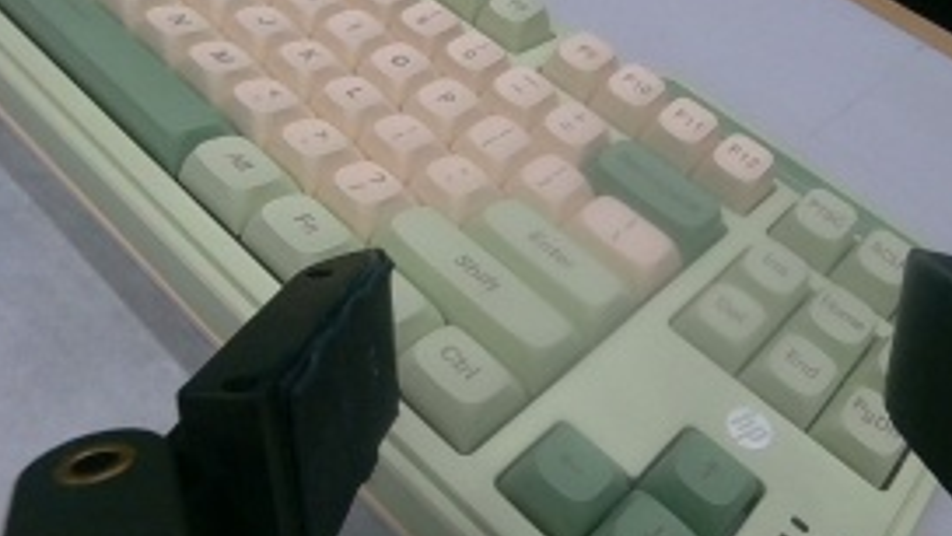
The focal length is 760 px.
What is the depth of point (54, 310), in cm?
16.3
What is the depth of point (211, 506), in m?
0.067
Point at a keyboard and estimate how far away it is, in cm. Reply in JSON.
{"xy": [299, 92], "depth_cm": 19.4}
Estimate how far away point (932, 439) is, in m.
0.090
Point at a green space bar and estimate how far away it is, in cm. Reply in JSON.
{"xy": [117, 71], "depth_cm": 17.8}
